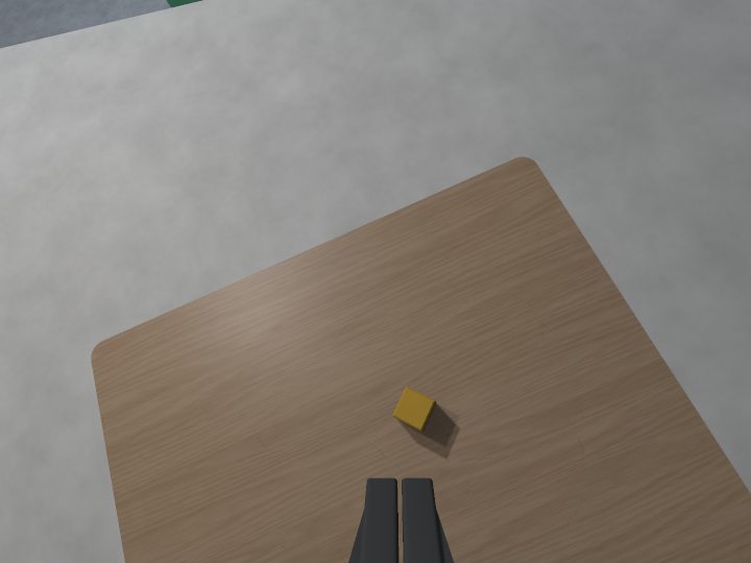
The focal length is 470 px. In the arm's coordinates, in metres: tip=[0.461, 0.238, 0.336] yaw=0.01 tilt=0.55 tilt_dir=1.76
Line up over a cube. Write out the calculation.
Cube: pixel (414, 409)
Spot straight below the gripper: (437, 462)
Offset right in the picture: about -0.017 m
Offset up in the picture: about 0.040 m
Picture right, in the arm's axes = (cos(yaw), sin(yaw)) = (cos(0.01), sin(0.01)) = (1.000, 0.010)
Picture up, in the arm's axes = (-sin(yaw), cos(yaw)) = (-0.010, 1.000)
Move = offset right * picture right + offset up * picture up = -0.017 * (1.000, 0.010) + 0.040 * (-0.010, 1.000) = (-0.017, 0.040) m
Target = tip + move = (0.461, 0.238) + (-0.017, 0.040) = (0.444, 0.278) m
Distance to move = sqrt((-0.017)^2 + 0.040^2) = 0.043 m
Already lined up (within 0.02 m)? 0.043 >= 0.02, so no
